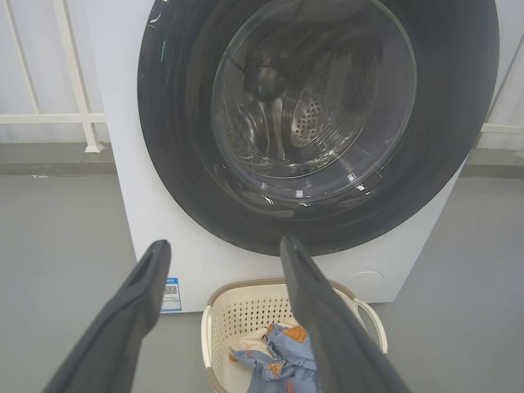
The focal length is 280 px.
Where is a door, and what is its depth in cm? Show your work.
Pixel: (454, 113)
Edge pixels: (142, 127), (480, 127)
Span in the image = 480 - 142 = 338 px
Physical span ≈ 46.1 cm
Depth = focal length · physical span / span in the image = 280 · 46.1 / 338 = 38.2 cm
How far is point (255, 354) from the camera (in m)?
0.498
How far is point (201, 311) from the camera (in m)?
0.631
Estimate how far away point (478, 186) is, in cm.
122.4
